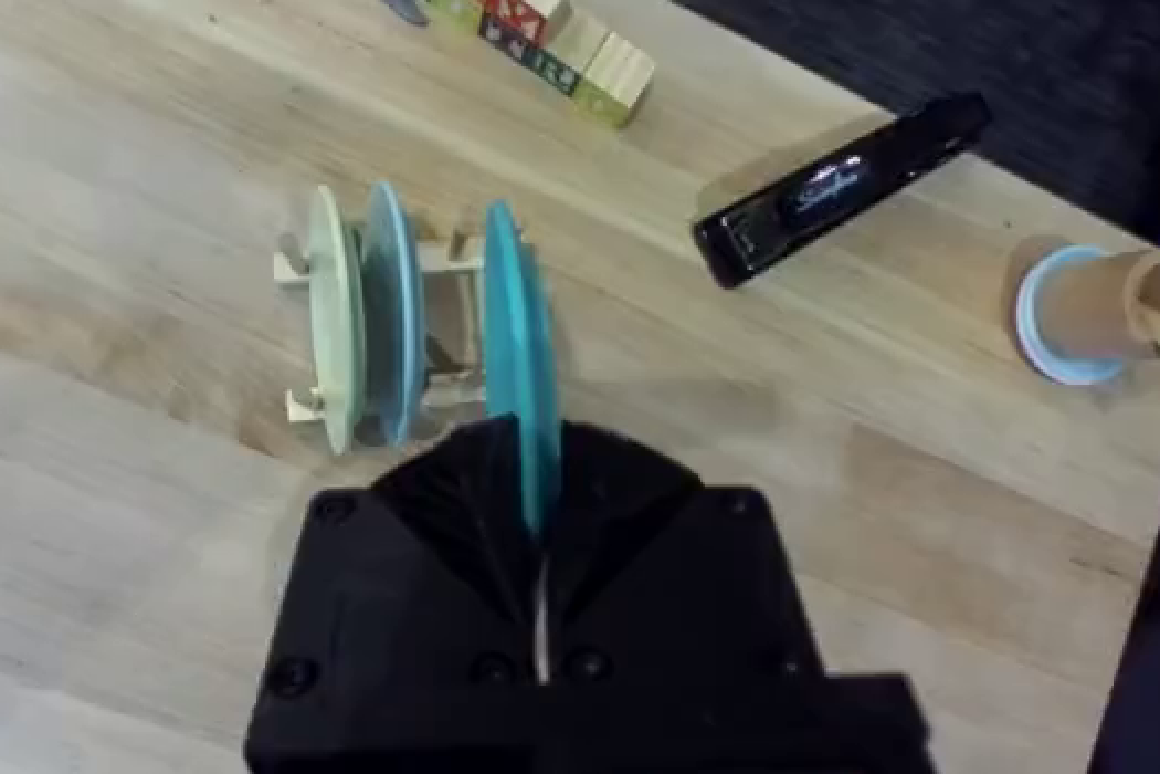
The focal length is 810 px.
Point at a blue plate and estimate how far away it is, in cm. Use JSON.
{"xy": [392, 275], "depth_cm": 31.8}
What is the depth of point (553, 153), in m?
0.438
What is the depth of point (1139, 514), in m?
0.489
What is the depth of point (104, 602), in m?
0.385
